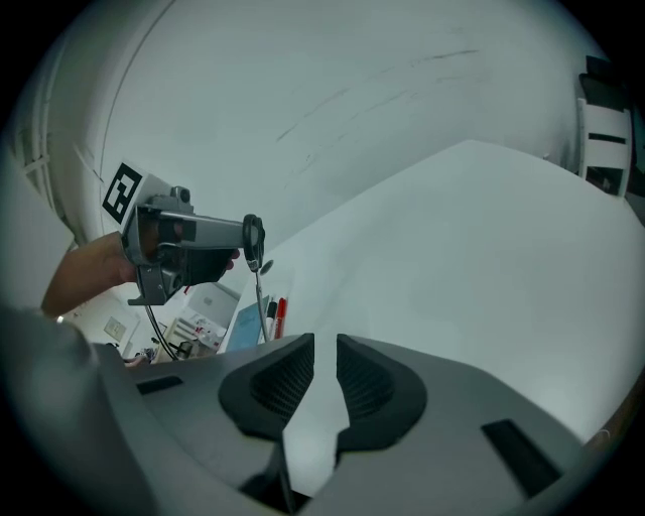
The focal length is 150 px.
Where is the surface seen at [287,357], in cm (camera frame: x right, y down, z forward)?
(-1.9, 5.2, 7.0)

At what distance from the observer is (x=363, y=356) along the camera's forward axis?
7.6 cm

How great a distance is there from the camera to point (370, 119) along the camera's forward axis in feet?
1.44

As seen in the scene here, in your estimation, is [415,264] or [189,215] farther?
[415,264]

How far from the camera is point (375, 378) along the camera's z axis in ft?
0.21

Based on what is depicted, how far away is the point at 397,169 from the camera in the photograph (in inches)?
21.70

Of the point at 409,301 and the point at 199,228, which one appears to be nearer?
the point at 199,228

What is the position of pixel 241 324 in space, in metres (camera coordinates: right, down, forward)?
(-0.211, 0.167, 0.341)

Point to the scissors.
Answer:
(259, 293)

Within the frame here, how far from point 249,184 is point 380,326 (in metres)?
0.75

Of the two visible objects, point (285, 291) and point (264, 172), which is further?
point (264, 172)

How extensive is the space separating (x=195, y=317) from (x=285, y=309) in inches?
48.57

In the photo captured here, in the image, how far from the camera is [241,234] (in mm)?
140

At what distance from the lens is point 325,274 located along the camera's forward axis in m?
0.30

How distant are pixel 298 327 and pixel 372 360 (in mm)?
200

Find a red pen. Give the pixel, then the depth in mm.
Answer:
(280, 317), 277 mm

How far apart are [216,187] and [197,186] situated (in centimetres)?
12.7

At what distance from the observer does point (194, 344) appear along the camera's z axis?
2.44 metres

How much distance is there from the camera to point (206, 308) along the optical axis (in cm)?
97.2
